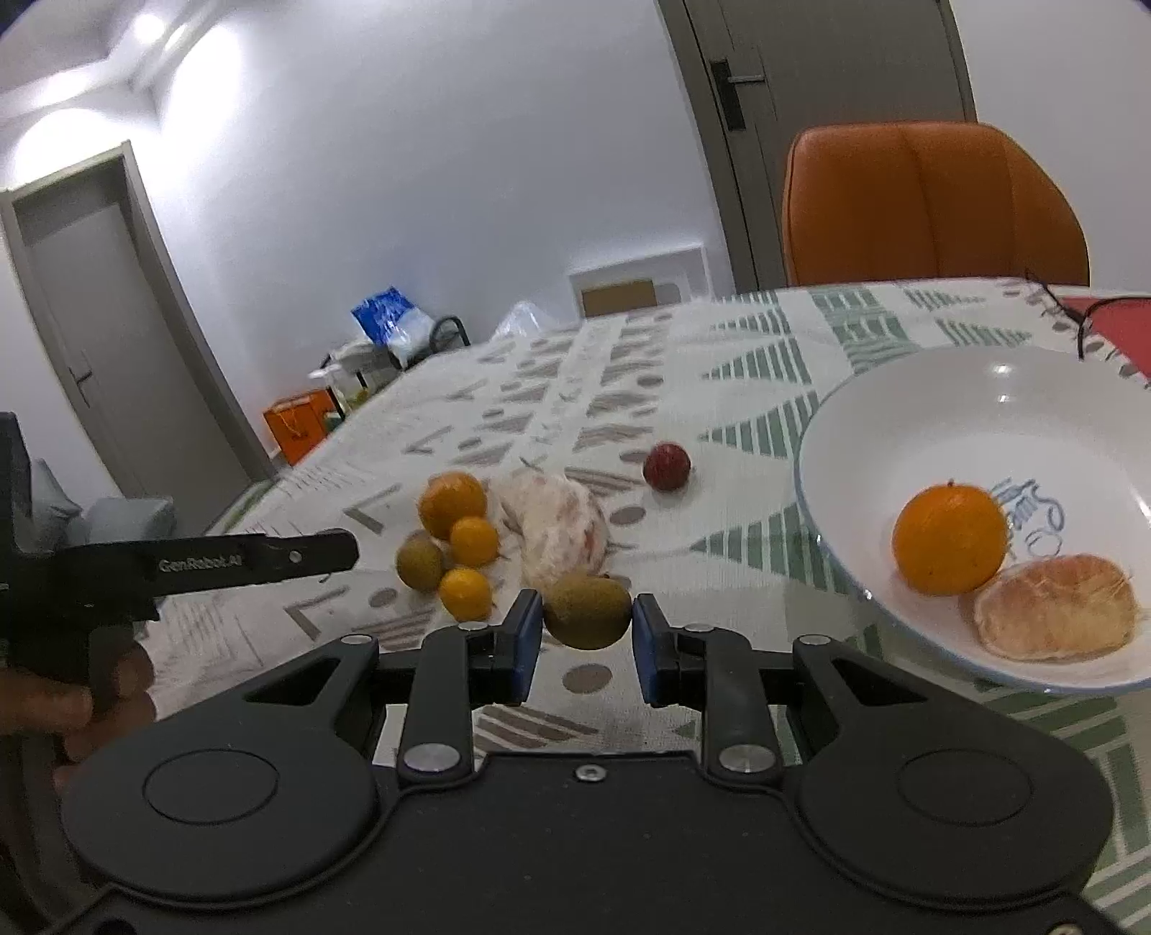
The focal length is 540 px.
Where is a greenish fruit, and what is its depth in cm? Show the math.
Location: (585, 611)
Endpoints: (587, 575), (587, 649)
Size in the image = 649 − 575 = 74 px
Real size ≈ 1.9 cm
Depth = focal length × real size ÷ size in the image = 540 × 1.9 ÷ 74 = 13.9 cm
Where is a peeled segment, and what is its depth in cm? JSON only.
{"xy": [557, 514], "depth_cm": 26.0}
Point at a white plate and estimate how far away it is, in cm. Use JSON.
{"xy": [1044, 430], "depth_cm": 19.8}
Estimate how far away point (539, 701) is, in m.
0.19
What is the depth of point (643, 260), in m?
1.64
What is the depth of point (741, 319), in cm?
43.3
